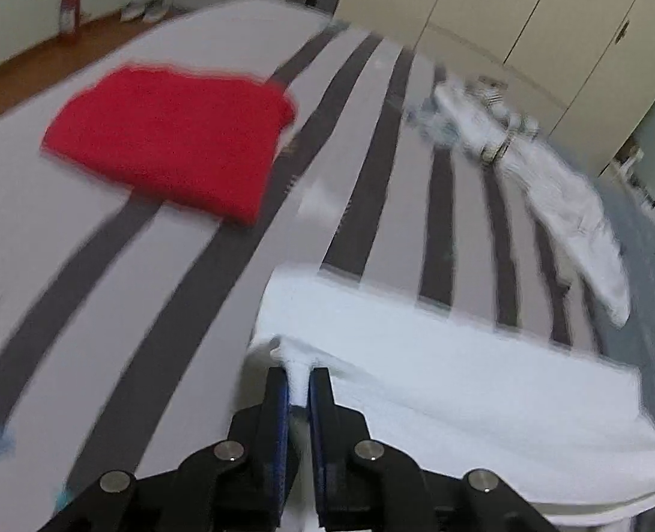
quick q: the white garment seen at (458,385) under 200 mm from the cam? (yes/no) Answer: No.
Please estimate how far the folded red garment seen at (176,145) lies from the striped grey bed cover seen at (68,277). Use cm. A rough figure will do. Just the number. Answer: 17
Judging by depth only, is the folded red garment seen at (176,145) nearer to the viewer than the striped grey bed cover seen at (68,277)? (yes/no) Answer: No.
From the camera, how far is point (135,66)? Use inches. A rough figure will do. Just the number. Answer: 16
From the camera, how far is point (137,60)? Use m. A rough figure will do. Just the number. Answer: 0.48
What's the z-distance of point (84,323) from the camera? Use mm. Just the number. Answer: 232
